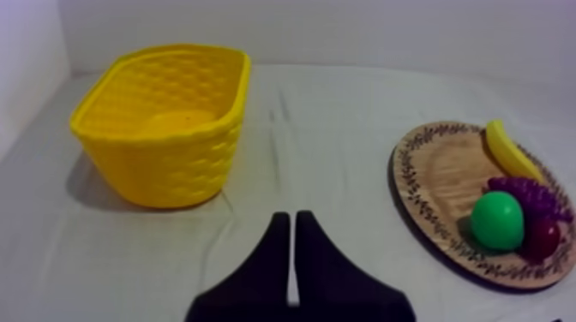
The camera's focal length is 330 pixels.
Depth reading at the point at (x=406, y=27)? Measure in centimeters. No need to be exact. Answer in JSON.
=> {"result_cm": 67}
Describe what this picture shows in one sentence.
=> A robot gripper points over a pale surface with an empty yellow basket on the left and a round patterned plate on the right holding a banana, purple grapes, a green round item and a dark red one.
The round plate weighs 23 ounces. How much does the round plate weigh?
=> 23 ounces
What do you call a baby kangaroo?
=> A joey
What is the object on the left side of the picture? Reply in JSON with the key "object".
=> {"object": "basket"}
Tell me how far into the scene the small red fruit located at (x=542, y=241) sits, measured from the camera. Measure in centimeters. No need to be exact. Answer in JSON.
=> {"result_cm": 29}
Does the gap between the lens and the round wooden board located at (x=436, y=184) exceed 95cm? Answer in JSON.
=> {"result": false}
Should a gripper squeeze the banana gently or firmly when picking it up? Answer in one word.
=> Gently
